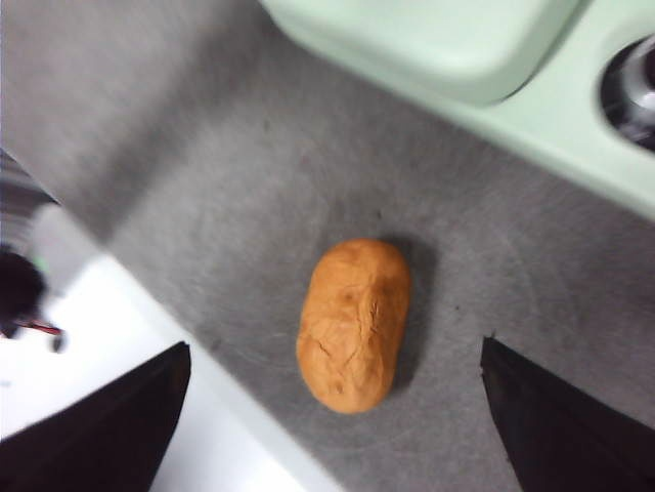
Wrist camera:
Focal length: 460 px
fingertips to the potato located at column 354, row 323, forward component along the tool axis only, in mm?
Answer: 97
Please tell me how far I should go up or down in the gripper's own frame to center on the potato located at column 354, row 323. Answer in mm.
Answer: 49 down
